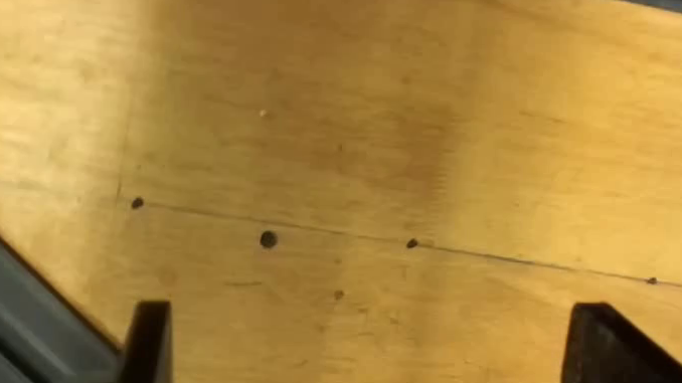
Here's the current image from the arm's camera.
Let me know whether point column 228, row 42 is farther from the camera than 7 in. yep
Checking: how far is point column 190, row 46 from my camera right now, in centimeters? 35.5
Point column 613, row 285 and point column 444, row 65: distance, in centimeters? 16.0
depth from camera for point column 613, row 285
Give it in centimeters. 43.7
